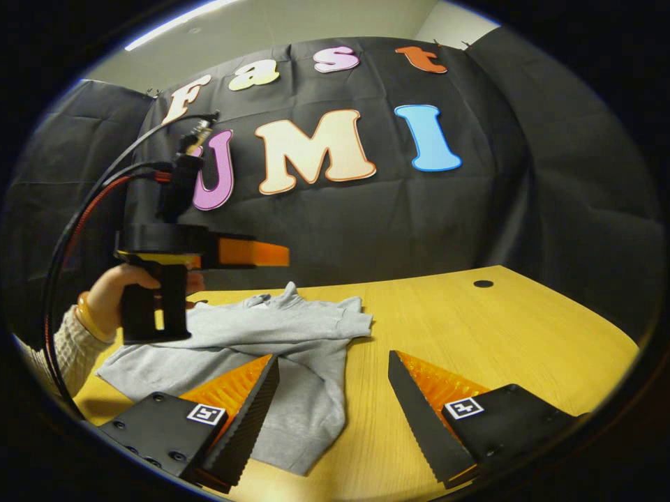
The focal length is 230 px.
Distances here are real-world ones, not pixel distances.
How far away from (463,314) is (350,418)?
0.970ft

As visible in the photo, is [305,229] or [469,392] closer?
[469,392]

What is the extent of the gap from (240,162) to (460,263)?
826 millimetres

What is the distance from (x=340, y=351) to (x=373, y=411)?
0.417 ft

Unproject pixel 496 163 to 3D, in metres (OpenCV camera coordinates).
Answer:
(0.539, -0.336, 0.544)

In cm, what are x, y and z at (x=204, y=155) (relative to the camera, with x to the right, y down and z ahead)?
(-49.2, -41.4, 66.6)

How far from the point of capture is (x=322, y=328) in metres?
0.38

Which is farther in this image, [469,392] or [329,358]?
[329,358]

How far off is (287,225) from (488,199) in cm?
65.7

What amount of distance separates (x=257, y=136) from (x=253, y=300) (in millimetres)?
616

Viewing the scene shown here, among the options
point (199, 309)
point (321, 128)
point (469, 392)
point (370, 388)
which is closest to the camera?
point (469, 392)

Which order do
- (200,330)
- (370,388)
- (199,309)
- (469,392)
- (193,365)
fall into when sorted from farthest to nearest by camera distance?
(199,309), (200,330), (193,365), (370,388), (469,392)

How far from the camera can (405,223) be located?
0.63 m

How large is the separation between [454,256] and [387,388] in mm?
540

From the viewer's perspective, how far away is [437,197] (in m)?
0.60

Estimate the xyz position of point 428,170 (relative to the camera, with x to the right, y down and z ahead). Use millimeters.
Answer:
(283, -278, 593)

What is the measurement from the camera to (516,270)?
0.59 metres

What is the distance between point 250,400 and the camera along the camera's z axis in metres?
0.08

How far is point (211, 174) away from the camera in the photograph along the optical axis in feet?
2.22

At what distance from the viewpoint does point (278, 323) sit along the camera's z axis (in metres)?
0.42

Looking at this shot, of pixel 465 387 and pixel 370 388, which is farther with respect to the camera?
pixel 370 388

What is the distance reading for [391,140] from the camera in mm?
599

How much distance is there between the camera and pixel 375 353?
291mm
